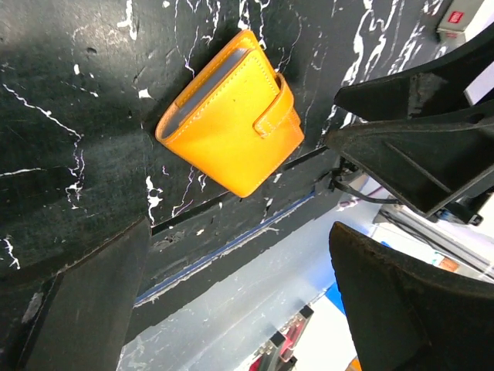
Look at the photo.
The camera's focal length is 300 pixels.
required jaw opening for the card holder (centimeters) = 8.0
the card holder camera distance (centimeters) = 18.2
